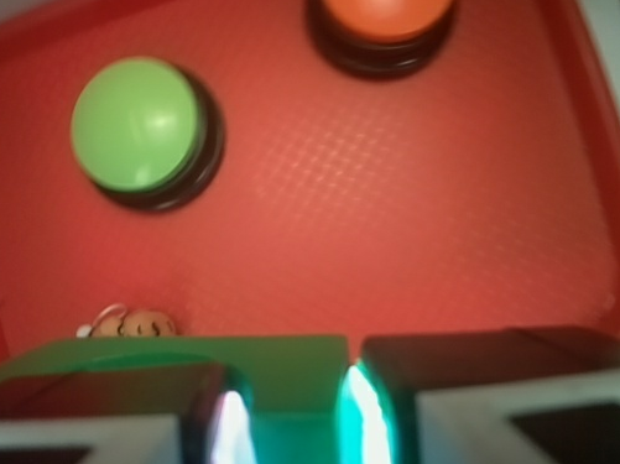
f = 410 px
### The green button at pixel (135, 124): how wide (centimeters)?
7.2 cm

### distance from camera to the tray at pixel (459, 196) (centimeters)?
23.8 cm

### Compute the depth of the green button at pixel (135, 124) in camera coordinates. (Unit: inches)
8.5 in

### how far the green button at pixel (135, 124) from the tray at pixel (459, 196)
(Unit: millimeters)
187 mm

